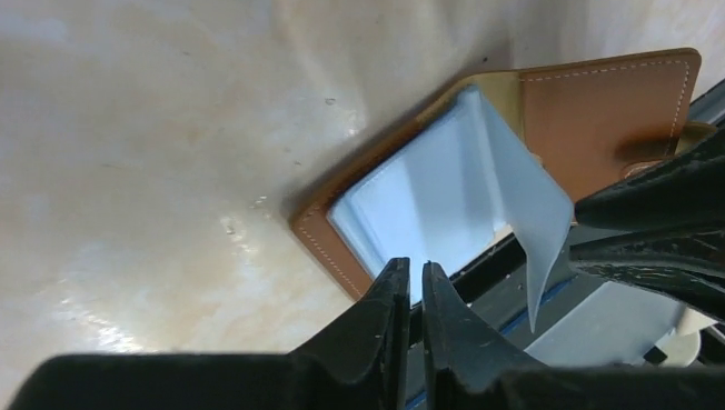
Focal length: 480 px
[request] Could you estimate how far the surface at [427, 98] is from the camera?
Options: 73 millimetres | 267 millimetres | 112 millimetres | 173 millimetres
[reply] 173 millimetres
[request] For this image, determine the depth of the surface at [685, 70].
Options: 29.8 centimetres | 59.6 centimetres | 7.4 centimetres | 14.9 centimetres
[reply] 14.9 centimetres
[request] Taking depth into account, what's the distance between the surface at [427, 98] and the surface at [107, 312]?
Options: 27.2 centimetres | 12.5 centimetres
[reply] 12.5 centimetres
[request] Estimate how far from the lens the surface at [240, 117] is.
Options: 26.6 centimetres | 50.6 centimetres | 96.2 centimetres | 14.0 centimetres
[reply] 14.0 centimetres
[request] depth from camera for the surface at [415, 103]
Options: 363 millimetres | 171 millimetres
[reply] 171 millimetres
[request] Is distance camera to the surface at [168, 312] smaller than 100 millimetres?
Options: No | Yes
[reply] No
